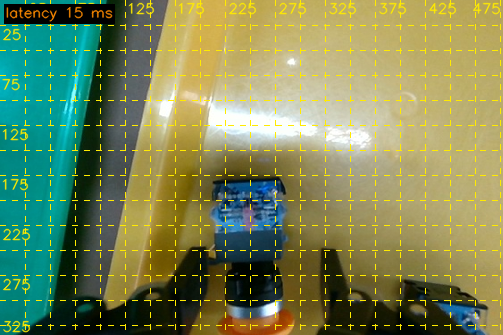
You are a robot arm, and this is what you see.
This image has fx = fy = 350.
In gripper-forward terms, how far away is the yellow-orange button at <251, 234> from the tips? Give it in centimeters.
Approximately 0.5 centimetres
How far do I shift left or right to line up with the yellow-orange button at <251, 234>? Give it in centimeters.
0.7 centimetres left
